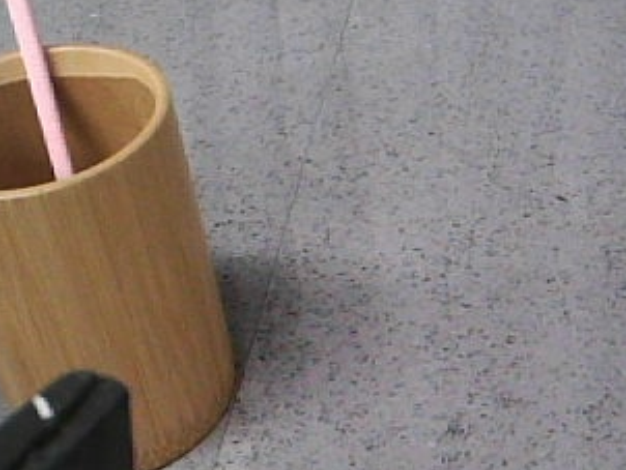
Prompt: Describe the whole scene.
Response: A light brown wooden or bamboo cup stands at the left on a grey, speckled surface, with a slim pink stick leaning inside it. A dark gripper part with a small white mark pokes in at the lower left corner. The rest of the surface is bare, apart from a thin seam line running across it.

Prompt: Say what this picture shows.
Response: A brown wood-grain cup with a thin pink stick in it stands on a speckled grey surface.

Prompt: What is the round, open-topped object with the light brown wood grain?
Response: A bamboo or wooden cup

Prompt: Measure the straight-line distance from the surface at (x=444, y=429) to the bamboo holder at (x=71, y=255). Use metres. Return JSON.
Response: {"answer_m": 0.148}

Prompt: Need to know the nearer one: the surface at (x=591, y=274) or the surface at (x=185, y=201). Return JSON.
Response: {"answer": "surface at (x=185, y=201)"}

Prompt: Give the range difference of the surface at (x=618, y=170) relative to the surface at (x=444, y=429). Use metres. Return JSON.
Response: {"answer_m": 0.093}

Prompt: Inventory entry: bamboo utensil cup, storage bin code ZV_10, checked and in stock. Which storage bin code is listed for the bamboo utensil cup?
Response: The storage bin code listed is ZV_10.

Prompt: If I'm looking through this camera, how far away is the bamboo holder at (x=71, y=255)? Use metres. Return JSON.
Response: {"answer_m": 0.306}

